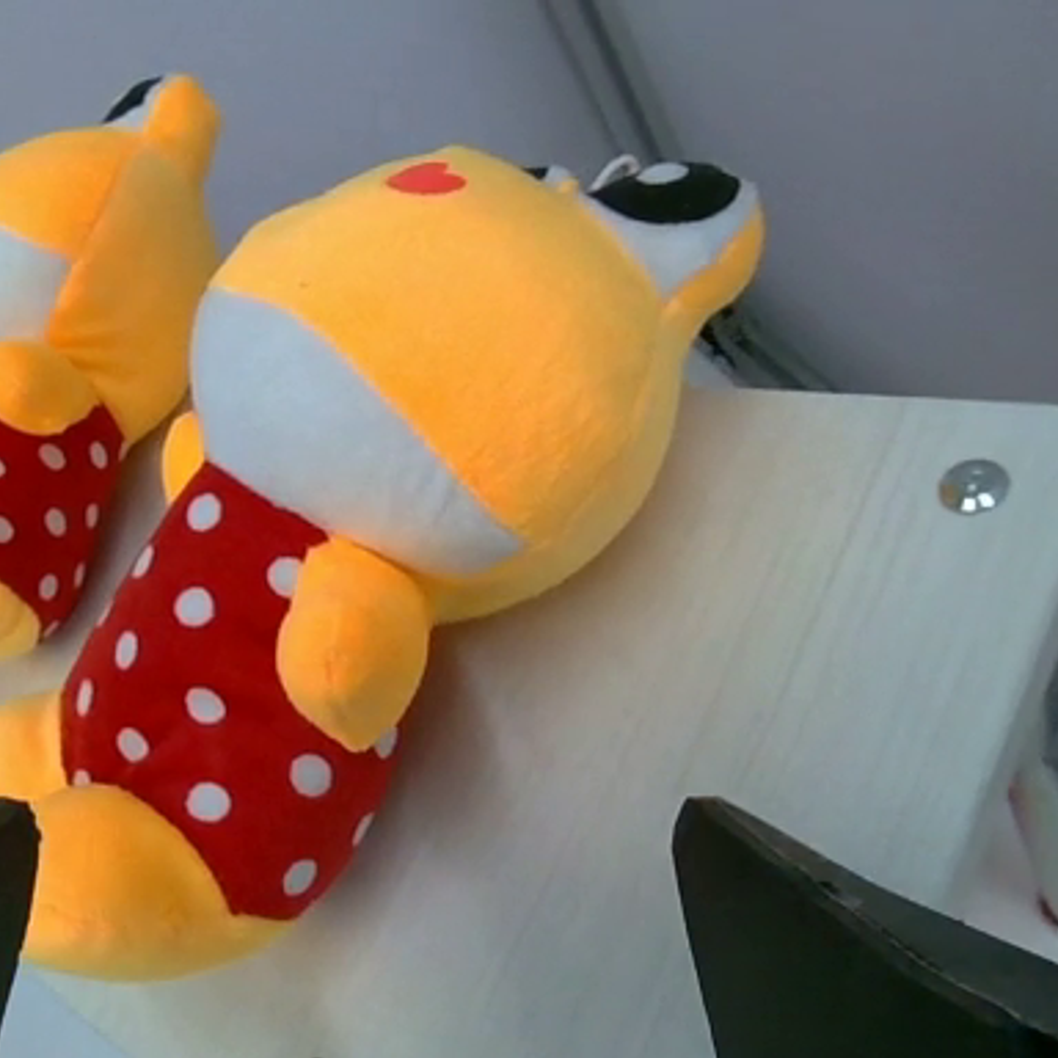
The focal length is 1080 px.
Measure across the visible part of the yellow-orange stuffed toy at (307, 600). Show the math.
Actual size ≈ 17.4 cm
Opposite edges: (93, 975), (553, 172)
Size in pixels = √((553 - 93)² + (975 - 172)²) = 925 px
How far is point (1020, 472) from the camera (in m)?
0.20
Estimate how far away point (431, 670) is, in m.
0.26
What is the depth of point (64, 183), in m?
0.31
